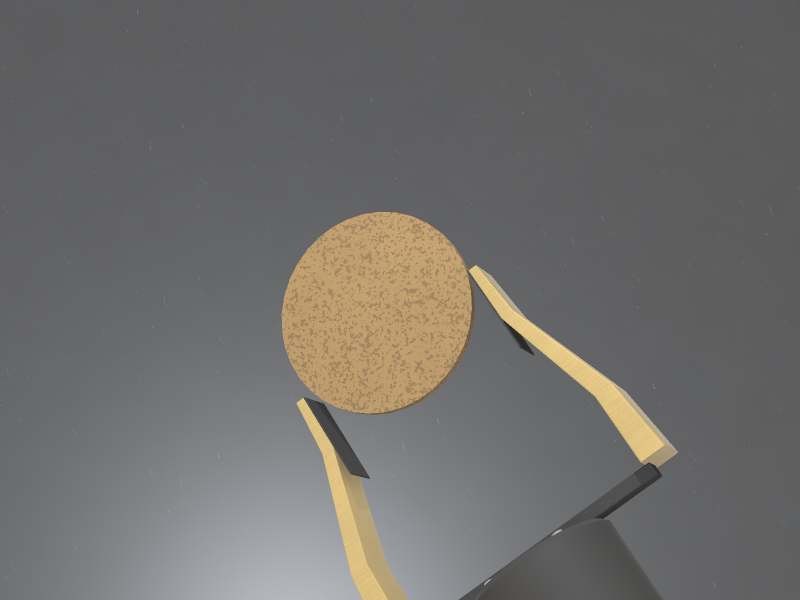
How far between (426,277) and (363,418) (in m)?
0.877

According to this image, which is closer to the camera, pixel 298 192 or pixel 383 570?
pixel 383 570

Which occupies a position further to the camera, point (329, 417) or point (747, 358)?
point (747, 358)

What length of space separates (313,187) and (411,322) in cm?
105.6

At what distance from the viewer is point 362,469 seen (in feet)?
2.257

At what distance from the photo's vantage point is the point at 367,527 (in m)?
0.675

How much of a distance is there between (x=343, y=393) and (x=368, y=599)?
0.092 metres

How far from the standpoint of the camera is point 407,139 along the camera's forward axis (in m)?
1.762

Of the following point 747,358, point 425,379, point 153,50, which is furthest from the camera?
point 153,50

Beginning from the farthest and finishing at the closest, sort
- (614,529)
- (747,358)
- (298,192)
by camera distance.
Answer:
(298,192)
(747,358)
(614,529)

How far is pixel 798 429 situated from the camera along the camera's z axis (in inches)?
60.16

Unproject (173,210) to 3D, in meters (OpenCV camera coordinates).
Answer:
(-0.248, -0.098, 1.714)

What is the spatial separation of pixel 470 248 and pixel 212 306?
0.280 metres

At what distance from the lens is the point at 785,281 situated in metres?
1.631

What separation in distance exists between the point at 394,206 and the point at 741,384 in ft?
1.376

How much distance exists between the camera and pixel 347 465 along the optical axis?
2.208 ft

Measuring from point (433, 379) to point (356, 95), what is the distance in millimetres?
1163

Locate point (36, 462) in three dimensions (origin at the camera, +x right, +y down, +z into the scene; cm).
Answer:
(-35.6, 15.9, 153.5)

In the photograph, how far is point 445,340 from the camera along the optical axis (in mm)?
676

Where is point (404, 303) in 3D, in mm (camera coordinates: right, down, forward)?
(2, 2, 686)

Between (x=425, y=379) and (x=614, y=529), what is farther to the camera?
(x=425, y=379)

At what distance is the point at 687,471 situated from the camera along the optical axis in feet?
4.939

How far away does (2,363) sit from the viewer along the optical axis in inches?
63.16
